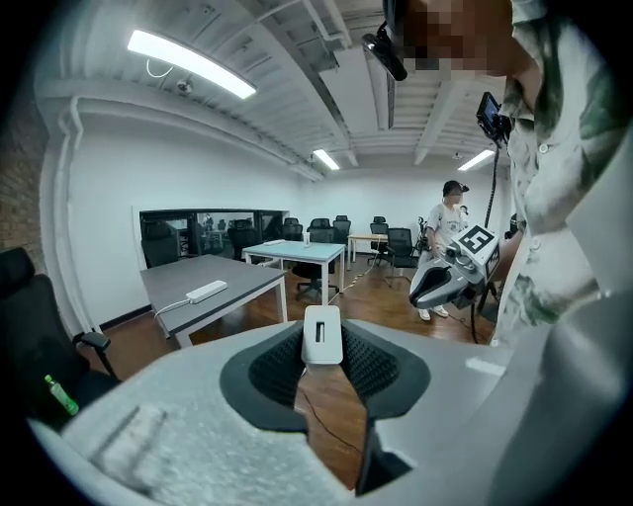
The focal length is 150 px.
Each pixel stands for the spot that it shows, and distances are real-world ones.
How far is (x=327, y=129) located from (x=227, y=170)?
193.9 centimetres

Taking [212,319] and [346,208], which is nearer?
[212,319]

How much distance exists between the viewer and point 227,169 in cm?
214.5

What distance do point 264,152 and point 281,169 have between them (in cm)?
120.8

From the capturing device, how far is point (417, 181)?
3101 mm

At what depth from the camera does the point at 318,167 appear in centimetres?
393.0

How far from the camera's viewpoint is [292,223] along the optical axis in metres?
2.985

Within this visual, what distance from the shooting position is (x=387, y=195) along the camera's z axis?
3465 millimetres

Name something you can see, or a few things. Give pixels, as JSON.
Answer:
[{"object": "small white charger", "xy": [322, 337]}]

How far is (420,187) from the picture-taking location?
10.160 feet

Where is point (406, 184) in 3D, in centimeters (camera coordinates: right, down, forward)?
(224.9, -165.8, 322.1)

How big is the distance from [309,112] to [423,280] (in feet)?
8.930

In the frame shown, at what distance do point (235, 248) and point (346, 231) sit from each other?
2.567m

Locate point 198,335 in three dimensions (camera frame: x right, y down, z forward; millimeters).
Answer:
(-1153, 830, 1105)

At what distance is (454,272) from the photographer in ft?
0.725

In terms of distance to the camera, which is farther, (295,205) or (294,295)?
(295,205)

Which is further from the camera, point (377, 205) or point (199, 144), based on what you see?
point (377, 205)

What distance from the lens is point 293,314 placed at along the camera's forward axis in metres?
1.614
